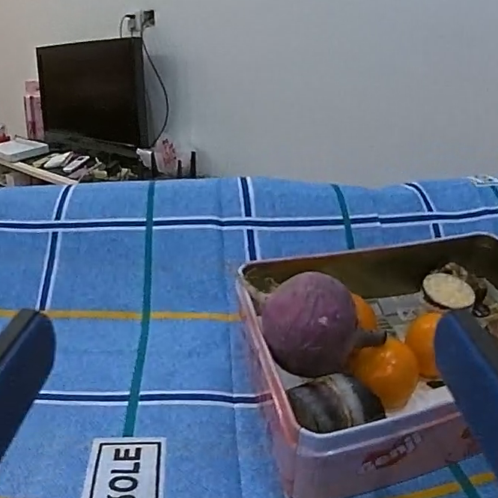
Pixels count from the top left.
In reality, the round purple radish is 4.6 centimeters wide.
Of the blue checked cloth and the dark monitor, the camera is closer to the blue checked cloth.
